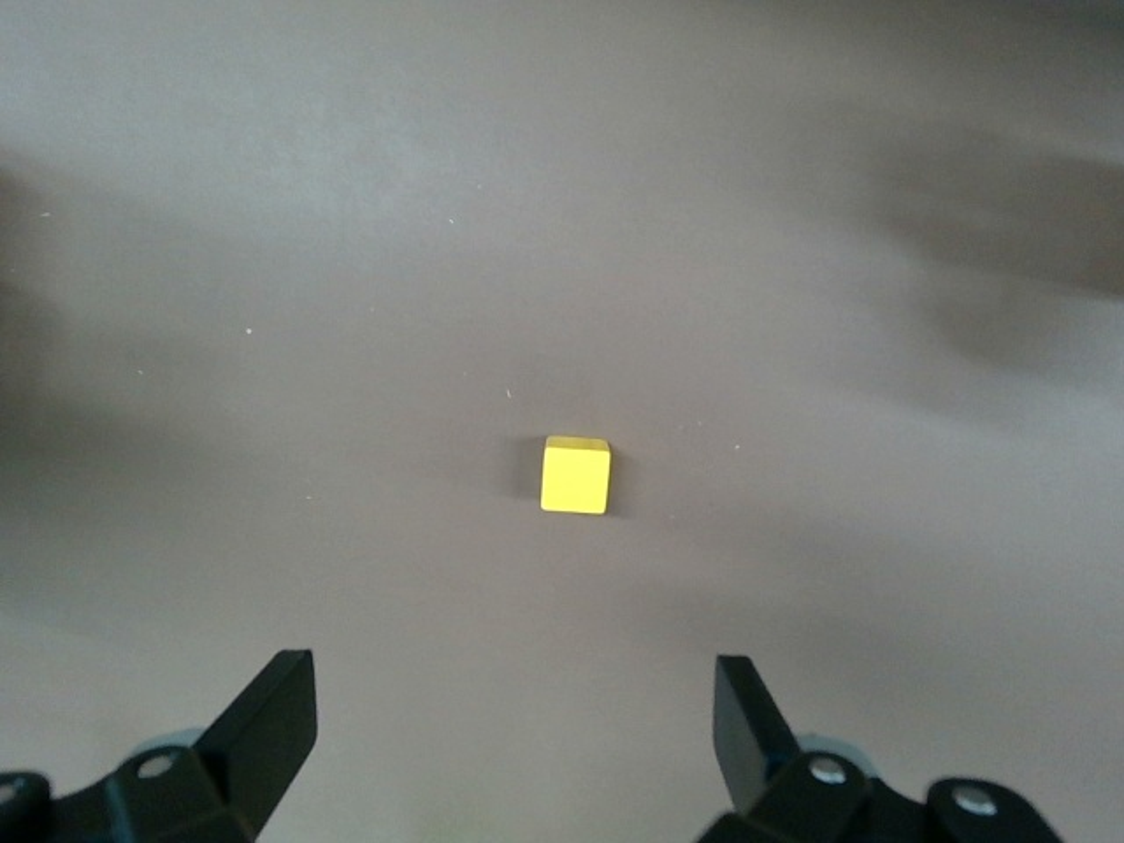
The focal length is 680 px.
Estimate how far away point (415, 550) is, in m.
0.588
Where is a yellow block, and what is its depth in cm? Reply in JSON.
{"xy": [575, 464], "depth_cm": 52.0}
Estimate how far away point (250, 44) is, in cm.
52.7
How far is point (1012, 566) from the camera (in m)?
0.567
